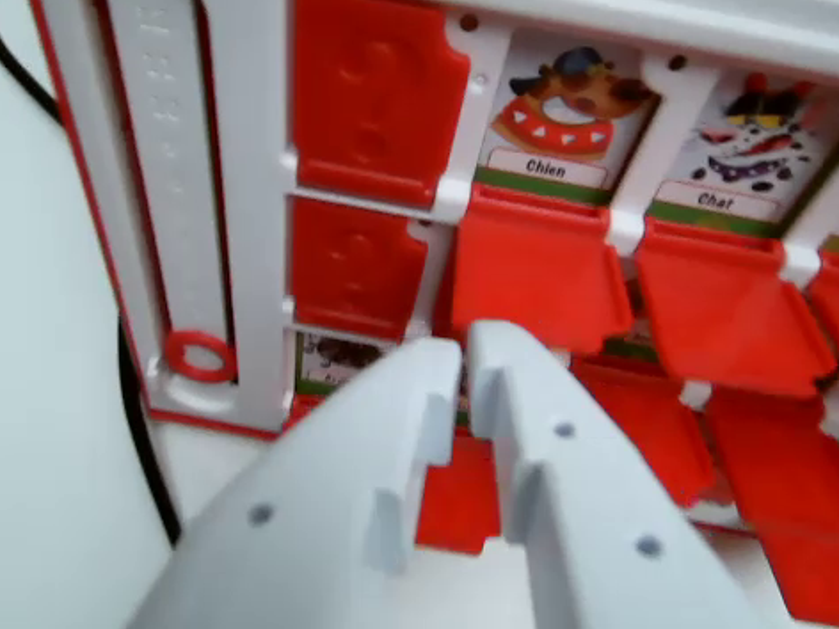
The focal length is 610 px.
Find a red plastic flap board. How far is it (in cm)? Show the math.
Pixel: (379, 73)
Opposite edges: (293, 80), (459, 111)
Apparent size = sqrt((459 - 293)**2 + (111 - 80)**2) = 169 px
True size ~ 2.7 cm
Distance from the camera = focal length * true size / apparent size = 610 * 2.7 / 169 = 9.7 cm
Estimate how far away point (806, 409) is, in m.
0.139
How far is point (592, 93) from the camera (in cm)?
10.0
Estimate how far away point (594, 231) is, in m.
0.109
